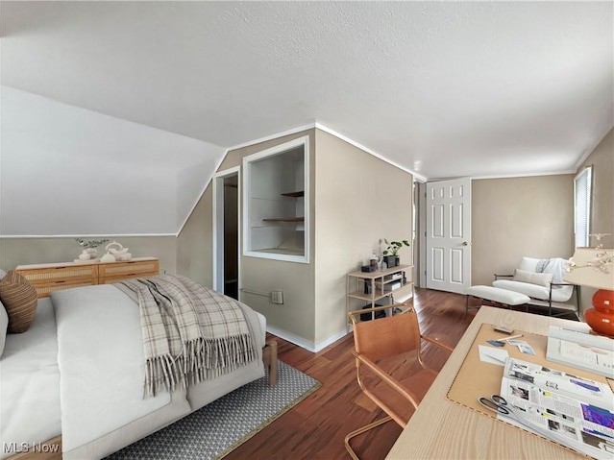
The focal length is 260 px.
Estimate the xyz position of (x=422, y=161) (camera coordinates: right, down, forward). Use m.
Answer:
(1.76, -1.04, 4.06)

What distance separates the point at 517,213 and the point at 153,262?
6265 mm

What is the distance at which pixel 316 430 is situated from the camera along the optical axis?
5.51 ft

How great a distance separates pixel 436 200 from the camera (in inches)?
202

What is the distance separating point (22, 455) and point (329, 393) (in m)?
1.70

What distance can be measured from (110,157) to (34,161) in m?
0.68

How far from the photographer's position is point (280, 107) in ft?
7.52

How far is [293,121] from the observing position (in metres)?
2.61

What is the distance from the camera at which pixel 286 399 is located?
195 centimetres

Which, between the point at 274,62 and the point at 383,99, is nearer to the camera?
the point at 274,62

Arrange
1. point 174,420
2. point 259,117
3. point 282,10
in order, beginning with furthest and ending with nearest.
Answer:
point 259,117, point 174,420, point 282,10

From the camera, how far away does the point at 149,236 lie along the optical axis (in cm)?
456

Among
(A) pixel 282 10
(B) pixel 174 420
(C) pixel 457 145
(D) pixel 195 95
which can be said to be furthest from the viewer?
(C) pixel 457 145

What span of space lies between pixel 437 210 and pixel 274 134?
144 inches

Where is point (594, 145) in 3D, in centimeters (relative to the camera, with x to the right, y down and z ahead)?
(329, -97, 304)

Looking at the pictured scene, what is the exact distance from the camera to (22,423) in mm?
1151

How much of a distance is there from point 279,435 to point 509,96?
2893mm

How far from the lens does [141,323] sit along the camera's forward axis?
152 cm

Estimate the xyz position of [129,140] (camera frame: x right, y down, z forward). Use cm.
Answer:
(-200, -100, 297)

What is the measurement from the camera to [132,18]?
1.33 metres

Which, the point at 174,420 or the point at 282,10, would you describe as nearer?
the point at 282,10

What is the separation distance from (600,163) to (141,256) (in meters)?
6.28

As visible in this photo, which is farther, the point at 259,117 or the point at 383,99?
the point at 259,117
